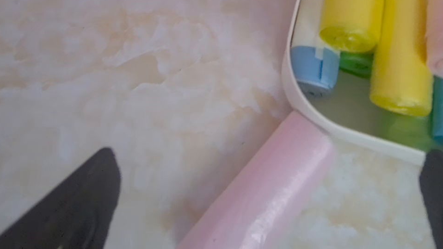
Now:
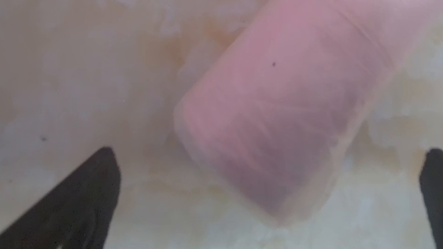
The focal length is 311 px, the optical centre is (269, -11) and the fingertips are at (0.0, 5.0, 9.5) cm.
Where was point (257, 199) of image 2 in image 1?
out of view
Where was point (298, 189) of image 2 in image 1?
out of view
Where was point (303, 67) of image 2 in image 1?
[227, 245]
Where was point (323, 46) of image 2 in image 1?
[238, 231]
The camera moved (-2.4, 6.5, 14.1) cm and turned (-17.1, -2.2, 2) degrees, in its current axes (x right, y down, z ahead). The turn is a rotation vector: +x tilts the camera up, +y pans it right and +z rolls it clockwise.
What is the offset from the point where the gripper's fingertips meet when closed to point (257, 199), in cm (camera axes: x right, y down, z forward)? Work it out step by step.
In image 1: out of view, so can't triangulate
Estimated depth ≈ 8.7 cm
Right of the camera ≈ -0.3 cm
Down from the camera ≈ 5.6 cm
From the fingertips = (right, down, depth) − fingertips = (-0.3, 5.6, 8.7) − (0.0, 5.0, 9.5) = (-0.3, 0.6, -0.8) cm
Is that point where the fingertips would close? yes
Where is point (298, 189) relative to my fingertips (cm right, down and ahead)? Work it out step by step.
In image 1: out of view, so can't triangulate
Estimated depth ≈ 9.0 cm
Right of the camera ≈ 0.9 cm
Down from the camera ≈ 5.4 cm
From the fingertips = (right, down, depth) − fingertips = (0.9, 5.4, 9.0) − (0.0, 5.0, 9.5) = (0.9, 0.4, -0.5) cm
Is that point where the fingertips would close? yes
